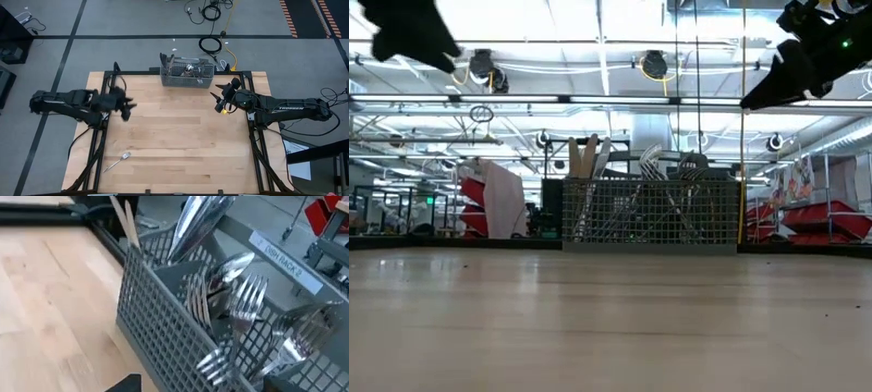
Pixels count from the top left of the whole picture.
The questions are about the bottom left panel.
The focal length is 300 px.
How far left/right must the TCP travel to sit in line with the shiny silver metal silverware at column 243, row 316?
Probably 6.2 centimeters right.
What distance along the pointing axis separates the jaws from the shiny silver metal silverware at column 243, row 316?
Still 21.2 centimeters.
